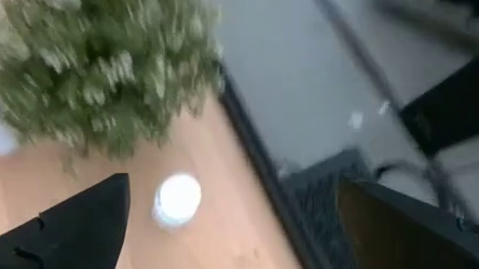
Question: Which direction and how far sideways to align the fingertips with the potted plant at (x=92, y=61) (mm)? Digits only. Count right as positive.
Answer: -72

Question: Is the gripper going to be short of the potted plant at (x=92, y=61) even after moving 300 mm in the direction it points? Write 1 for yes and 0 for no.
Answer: 0

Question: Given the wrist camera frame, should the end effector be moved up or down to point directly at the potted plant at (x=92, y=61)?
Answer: up

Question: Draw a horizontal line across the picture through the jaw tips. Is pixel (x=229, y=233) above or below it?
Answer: below

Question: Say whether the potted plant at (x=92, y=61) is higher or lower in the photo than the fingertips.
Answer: higher

